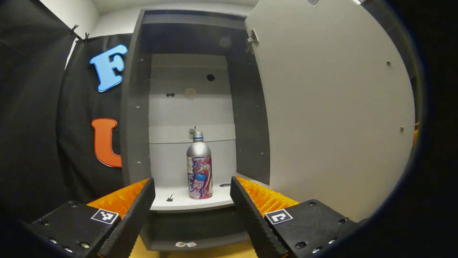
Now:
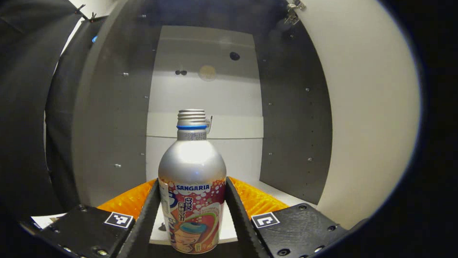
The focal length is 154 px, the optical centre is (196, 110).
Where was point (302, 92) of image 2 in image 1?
[256, 107]
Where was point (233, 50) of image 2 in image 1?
[209, 72]
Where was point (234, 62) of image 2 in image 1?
[210, 82]
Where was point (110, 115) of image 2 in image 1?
[133, 133]
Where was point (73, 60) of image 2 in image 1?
[75, 80]
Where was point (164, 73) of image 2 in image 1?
[157, 95]
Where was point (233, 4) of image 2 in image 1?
[207, 37]
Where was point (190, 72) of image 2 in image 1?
[177, 94]
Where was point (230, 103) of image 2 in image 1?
[209, 115]
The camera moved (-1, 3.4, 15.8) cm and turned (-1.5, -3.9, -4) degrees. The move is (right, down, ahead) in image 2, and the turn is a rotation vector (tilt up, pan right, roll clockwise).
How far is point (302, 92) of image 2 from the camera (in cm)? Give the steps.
In image 1: (256, 107)
Lens distortion: too large to triangulate
Depth by eye ≈ 25.8 cm
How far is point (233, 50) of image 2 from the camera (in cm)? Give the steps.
In image 1: (209, 72)
Lens distortion: too large to triangulate
Depth by eye ≈ 49.0 cm
